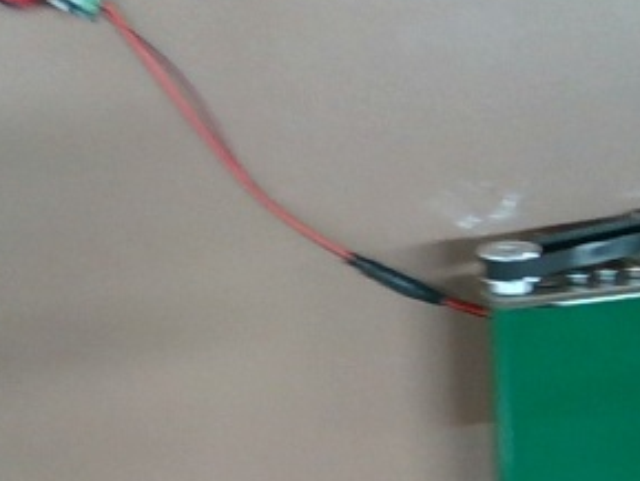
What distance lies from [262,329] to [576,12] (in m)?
0.239

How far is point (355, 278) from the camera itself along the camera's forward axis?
494 millimetres

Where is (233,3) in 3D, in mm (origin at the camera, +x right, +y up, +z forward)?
(-45, 122, 449)

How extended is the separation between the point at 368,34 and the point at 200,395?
0.226 m

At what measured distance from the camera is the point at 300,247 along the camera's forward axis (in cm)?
48.6

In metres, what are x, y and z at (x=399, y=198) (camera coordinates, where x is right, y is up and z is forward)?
(0.043, 0.023, 0.484)

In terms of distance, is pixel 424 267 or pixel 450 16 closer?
pixel 450 16

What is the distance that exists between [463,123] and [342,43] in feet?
0.258

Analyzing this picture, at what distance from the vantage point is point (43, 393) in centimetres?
49.6

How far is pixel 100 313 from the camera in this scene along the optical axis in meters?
0.486

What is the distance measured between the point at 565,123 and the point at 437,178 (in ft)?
0.242

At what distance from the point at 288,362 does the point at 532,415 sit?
140mm

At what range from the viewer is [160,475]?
20.33 inches

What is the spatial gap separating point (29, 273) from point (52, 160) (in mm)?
67

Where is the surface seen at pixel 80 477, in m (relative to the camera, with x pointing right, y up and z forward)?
(-0.148, -0.147, 0.512)

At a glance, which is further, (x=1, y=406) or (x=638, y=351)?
(x=1, y=406)

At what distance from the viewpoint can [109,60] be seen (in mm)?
450

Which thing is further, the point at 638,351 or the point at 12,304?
the point at 12,304

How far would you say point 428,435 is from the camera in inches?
20.67

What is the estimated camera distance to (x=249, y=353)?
50.0 centimetres

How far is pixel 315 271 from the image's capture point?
19.32 inches
